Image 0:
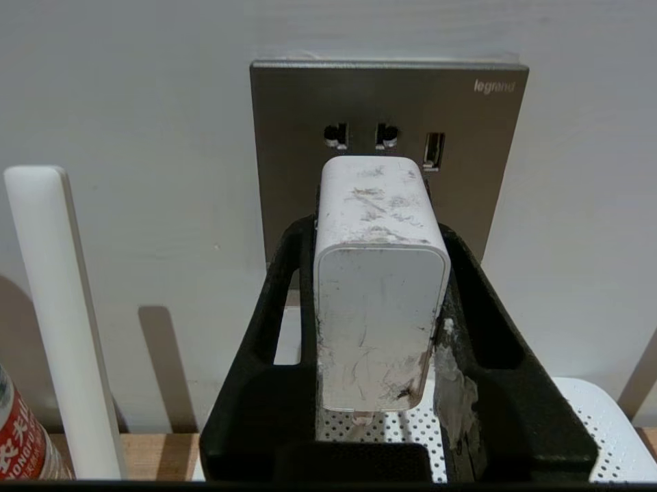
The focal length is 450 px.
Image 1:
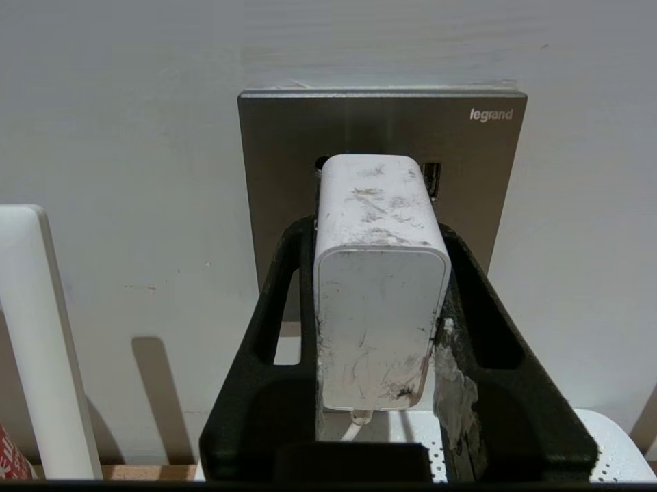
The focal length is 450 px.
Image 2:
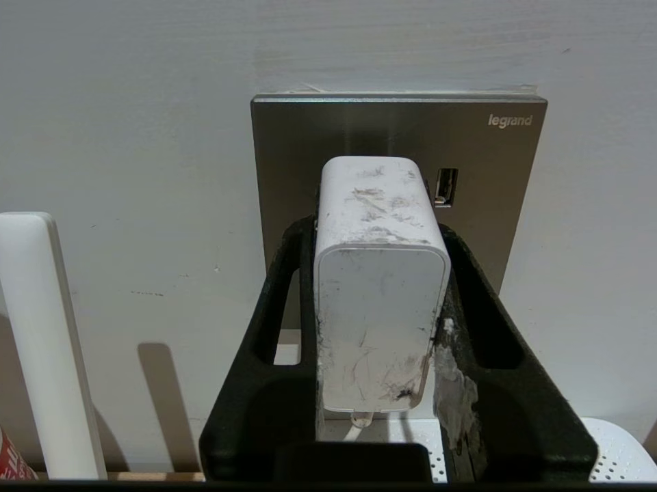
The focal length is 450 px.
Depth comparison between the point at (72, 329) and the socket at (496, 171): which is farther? the socket at (496, 171)
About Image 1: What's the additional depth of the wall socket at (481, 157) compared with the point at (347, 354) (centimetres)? 2.8 cm
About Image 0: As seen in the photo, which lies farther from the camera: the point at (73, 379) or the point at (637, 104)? the point at (637, 104)
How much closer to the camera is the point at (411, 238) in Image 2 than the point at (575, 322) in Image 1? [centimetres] 8.8 cm
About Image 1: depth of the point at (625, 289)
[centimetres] 17.6 cm
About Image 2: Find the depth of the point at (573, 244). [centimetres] 15.9 cm
